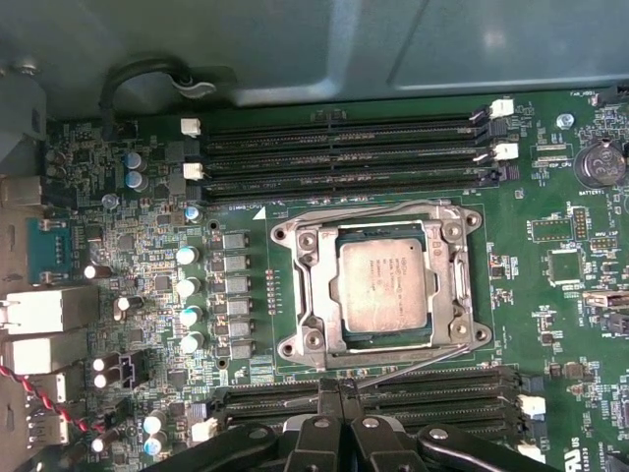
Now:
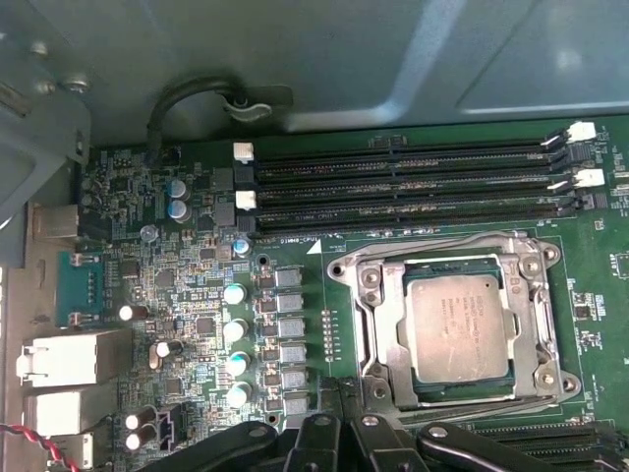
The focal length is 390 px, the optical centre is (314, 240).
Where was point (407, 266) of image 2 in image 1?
[341, 231]
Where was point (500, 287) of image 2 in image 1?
[423, 250]
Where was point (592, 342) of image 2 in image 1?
[504, 298]
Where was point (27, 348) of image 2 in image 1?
[1, 302]
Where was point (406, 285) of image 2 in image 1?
[339, 248]
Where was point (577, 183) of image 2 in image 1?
[495, 156]
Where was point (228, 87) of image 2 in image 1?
[170, 68]
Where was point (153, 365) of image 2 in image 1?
[117, 317]
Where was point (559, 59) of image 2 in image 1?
[470, 43]
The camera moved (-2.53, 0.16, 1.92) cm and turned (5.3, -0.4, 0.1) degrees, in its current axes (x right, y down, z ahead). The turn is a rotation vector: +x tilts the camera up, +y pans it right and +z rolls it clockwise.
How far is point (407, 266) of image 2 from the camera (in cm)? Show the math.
Same point in image 1: (341, 231)
Lens distortion: small
With the camera's turn undone = (341, 231) rotated by (-5.3, 0.4, -0.1) degrees = (344, 267)
Disparity in x = 344 - 407 = -63 px
Pixels from centre = 344 - 314 = 30 px
Depth = (focal length * move right - pixels from centre * move ahead) / disparity = (390 * (-2.53) - 30 * 1.92) / (-63) = (-986.7 - 57.6) / (-63) = -1044.3 / (-63) = 16.6 cm
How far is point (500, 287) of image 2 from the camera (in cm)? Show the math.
Same point in image 1: (423, 250)
Lens distortion: small
With the camera's turn undone = (423, 250) rotated by (-5.3, 0.4, -0.1) degrees = (427, 286)
Disparity in x = 427 - 500 = -73 px
Pixels from centre = 427 - 314 = 113 px
Depth = (focal length * move right - pixels from centre * move ahead) / disparity = (390 * (-2.53) - 113 * 1.92) / (-73) = (-986.7 - 216.96) / (-73) = -1203.66 / (-73) = 16.5 cm
